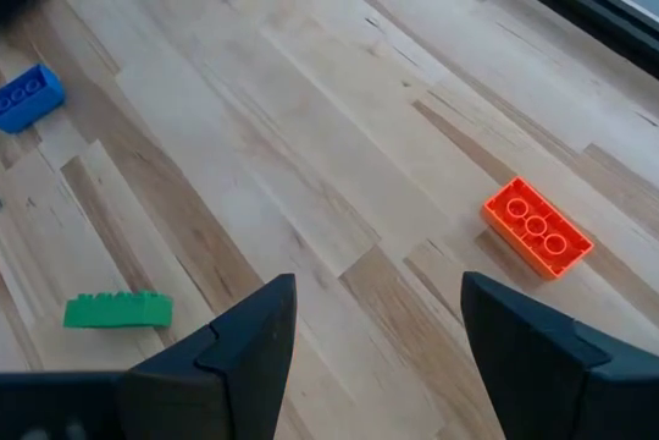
To center on the blue block seen at x=29, y=97, the arm must translate left.
Along where the gripper points, the separation between its tips and the green block seen at x=103, y=311 is 0.15 m.
Getting the TCP in line with the green block seen at x=103, y=311 takes 0.19 m left and 0.10 m down.
The gripper's remaining advance to be level with the blue block seen at x=29, y=97 is 0.29 m.
